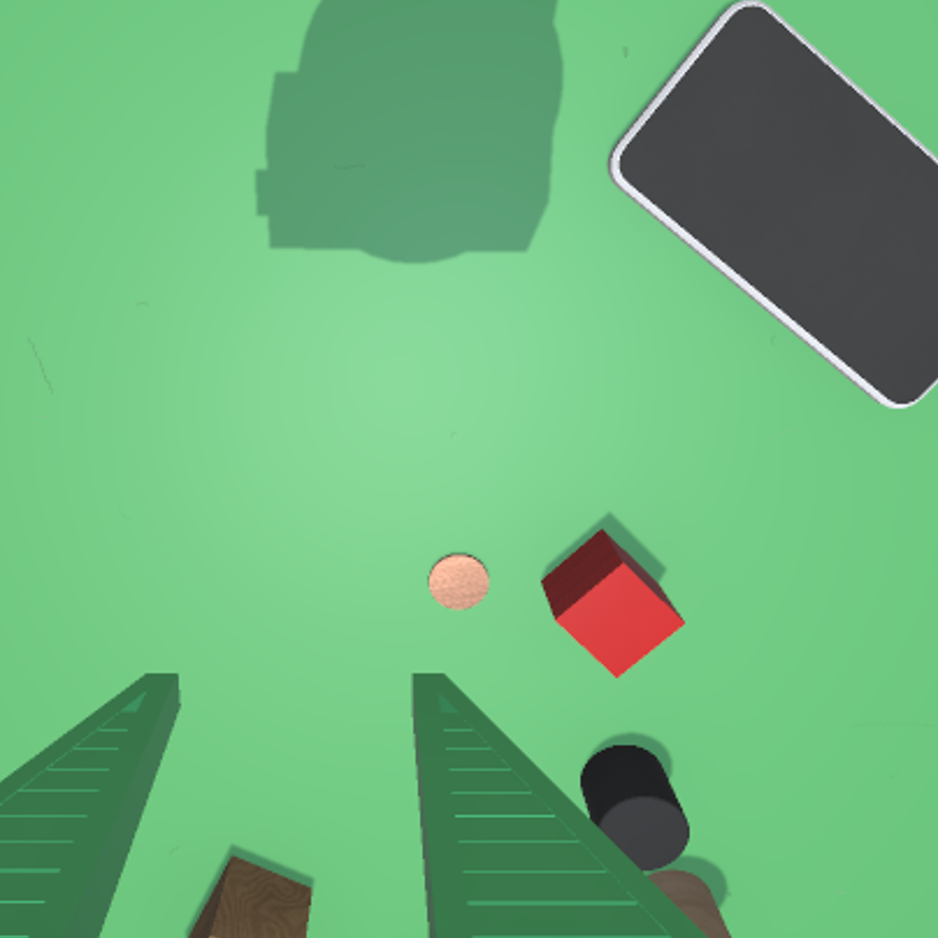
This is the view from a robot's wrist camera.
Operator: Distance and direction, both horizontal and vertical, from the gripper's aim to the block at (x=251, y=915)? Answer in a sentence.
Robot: The horizontal and vertical correction to target the block at (x=251, y=915) is 4 cm left and 23 cm down.
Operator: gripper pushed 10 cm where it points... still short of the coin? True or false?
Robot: true
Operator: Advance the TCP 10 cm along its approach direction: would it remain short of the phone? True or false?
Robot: true
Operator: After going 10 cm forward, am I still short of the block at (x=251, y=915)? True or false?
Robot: true
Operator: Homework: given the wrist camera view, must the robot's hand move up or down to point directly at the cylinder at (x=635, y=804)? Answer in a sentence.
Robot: Seen from the hand camera, aiming at the cylinder at (x=635, y=804) calls for a shift down.
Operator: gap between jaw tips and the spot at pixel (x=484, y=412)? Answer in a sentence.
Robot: The spot at pixel (x=484, y=412) lies roughly 19 cm from the fingertips.
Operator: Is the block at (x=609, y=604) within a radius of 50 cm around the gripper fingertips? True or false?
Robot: true
